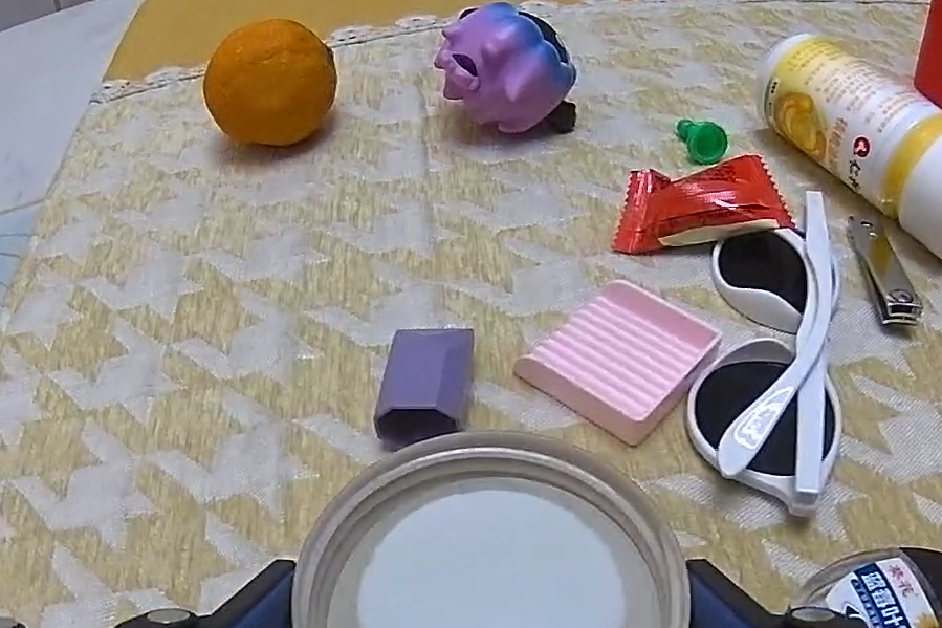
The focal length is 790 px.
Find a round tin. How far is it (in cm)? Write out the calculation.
Location: (564, 538)
Edges: (292, 612), (687, 612)
Apparent size = 687 - 292 = 395 px
Physical size ≈ 7.1 cm
Depth = focal length * physical size / apparent size = 790 * 7.1 / 395 = 14.2 cm
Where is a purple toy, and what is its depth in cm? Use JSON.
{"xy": [506, 64], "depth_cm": 27.6}
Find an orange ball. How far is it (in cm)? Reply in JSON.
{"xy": [267, 83], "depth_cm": 28.0}
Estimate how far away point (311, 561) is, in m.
0.143
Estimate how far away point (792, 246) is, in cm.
22.8
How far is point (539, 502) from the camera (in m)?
0.156
